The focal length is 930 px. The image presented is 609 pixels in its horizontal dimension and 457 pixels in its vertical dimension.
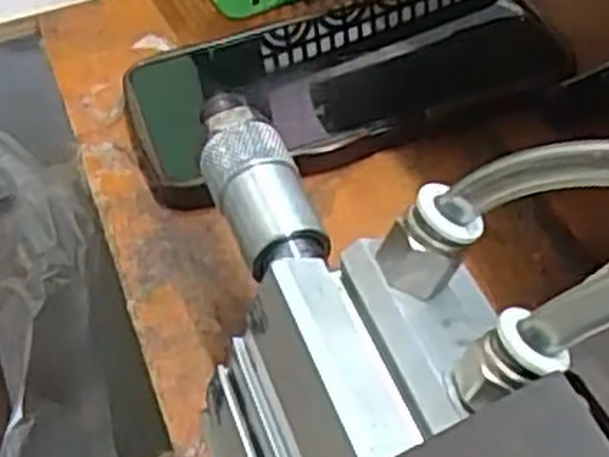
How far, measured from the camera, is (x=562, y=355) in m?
0.163

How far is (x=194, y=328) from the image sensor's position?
295 mm

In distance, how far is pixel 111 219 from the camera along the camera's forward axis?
0.334 meters

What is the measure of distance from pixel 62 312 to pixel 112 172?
281 millimetres

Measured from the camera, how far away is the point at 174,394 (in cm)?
28.3

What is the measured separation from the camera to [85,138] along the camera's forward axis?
364 mm

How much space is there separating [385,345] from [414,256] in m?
0.018

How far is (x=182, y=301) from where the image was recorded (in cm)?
30.4

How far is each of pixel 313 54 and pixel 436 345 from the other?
26.9cm

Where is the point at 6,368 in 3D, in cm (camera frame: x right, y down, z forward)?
(-20.5, 9.6, 63.6)

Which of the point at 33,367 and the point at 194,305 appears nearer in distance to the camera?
the point at 194,305

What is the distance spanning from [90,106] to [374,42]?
0.467 ft

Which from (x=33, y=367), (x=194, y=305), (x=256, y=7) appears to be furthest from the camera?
(x=33, y=367)

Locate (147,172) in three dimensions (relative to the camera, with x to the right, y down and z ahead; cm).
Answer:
(-5.9, -2.1, 34.5)

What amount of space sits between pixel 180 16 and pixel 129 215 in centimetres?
12.1

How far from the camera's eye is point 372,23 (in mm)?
431

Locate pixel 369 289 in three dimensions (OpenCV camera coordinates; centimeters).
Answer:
(1.3, 1.2, 18.8)

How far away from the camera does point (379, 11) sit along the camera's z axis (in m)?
0.426

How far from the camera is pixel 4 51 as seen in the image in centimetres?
151.2

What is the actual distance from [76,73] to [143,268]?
113 mm

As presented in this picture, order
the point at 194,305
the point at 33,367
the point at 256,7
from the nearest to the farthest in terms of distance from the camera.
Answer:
the point at 194,305
the point at 256,7
the point at 33,367
